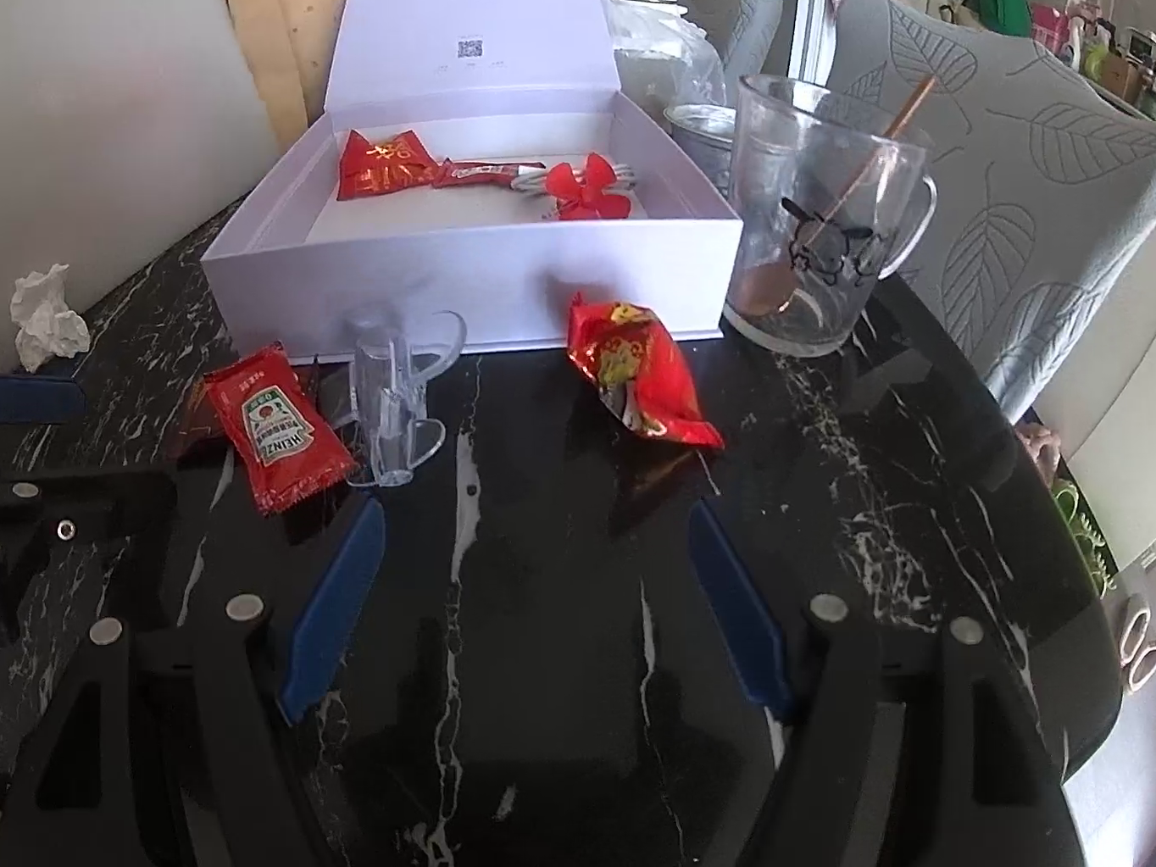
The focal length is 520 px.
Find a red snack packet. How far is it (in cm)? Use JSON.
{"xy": [624, 351], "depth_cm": 17.8}
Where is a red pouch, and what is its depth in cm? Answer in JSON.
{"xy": [398, 163], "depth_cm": 32.9}
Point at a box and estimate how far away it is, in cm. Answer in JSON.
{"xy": [474, 33], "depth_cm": 35.4}
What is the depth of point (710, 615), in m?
0.14
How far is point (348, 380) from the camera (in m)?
0.20
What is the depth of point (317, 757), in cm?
10.3
